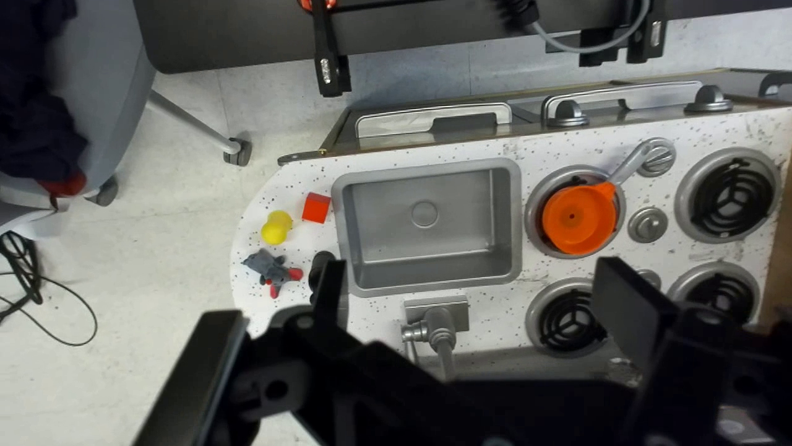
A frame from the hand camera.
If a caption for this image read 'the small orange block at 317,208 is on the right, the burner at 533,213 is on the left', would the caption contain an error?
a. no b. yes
b. yes
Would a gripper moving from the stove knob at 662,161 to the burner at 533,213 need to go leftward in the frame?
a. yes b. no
a. yes
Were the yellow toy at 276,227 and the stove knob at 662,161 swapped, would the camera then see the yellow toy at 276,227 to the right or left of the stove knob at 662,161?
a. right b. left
a. right
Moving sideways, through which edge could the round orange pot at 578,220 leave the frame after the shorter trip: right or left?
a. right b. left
a. right
